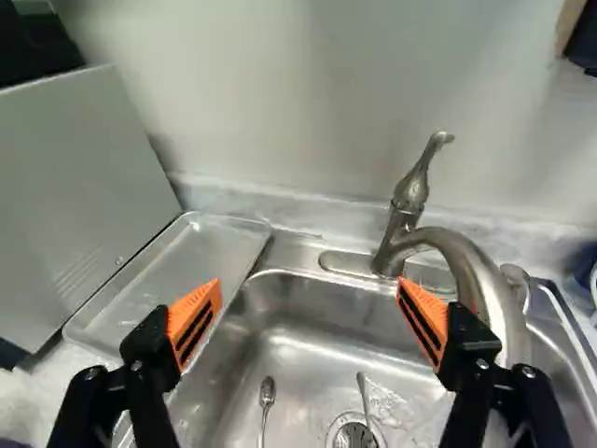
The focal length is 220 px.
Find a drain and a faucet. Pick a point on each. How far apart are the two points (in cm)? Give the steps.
Drain: at (353, 434), depth ~ 42.4 cm
Faucet: at (483, 288), depth ~ 17.7 cm
Gap in the image plane ~ 34.7 cm
Depth gap = 42.4 - 17.7 = 24.7 cm
Total distance = sqrt(gap in the image plane**2 + depth gap**2) = sqrt(34.7**2 + 24.7**2) = 42.6 cm
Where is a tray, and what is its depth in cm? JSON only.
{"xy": [201, 247], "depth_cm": 48.9}
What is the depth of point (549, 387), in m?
0.09
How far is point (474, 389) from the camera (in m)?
0.09
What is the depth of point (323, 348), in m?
0.52
